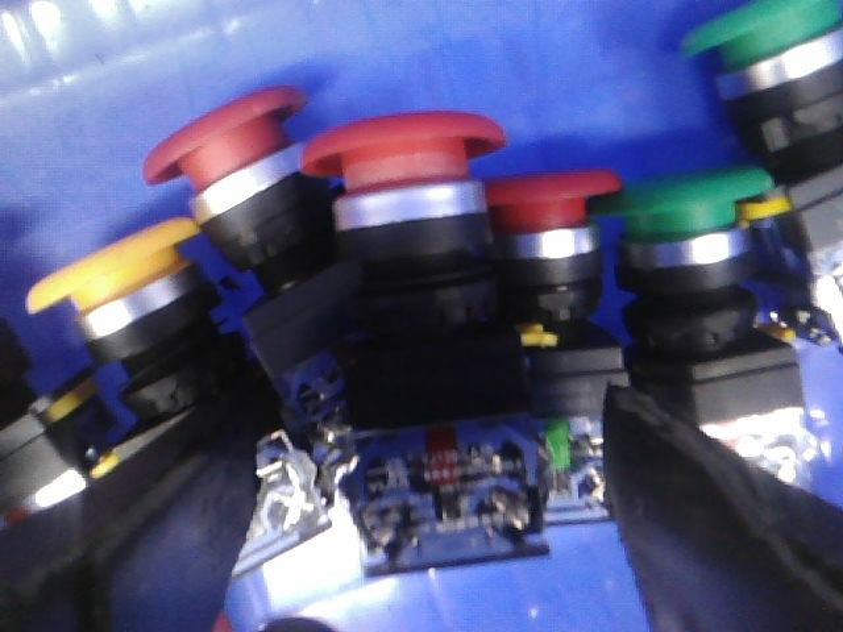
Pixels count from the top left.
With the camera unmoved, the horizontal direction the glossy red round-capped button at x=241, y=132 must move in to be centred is right.
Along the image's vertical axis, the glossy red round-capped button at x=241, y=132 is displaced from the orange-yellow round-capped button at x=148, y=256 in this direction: up.
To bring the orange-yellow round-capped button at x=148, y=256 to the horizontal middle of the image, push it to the right.
